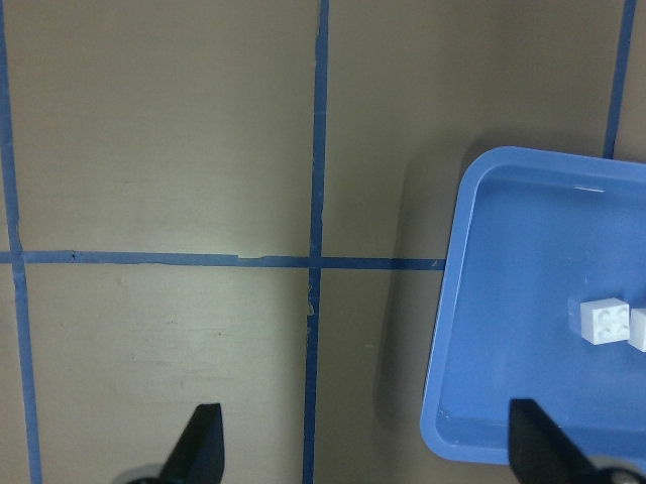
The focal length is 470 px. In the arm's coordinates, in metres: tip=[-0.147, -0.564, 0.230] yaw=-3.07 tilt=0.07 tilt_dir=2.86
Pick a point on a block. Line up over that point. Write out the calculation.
Block: pixel (607, 317)
Spot straight below the gripper: (325, 274)
Error right in the image ≈ 0.236 m
Error up in the image ≈ -0.041 m
Image right, in the arm's axes = (cos(yaw), sin(yaw)) = (cos(-3.07), sin(-3.07)) = (-0.997, -0.072)
Image up, in the arm's axes = (-sin(yaw), cos(yaw)) = (0.072, -0.997)
Move = error right × image right + error up × image up = 0.236 × (-0.997, -0.072) + (-0.041) × (0.072, -0.997) = (-0.238, 0.024) m
Goal = tip + move = (-0.147, -0.564) + (-0.238, 0.024) = (-0.385, -0.540) m
Distance to move = √((-0.238)² + 0.024²) = 0.239 m
Lined up before the move (within 0.02 m)? 0.239 ≥ 0.02, so no
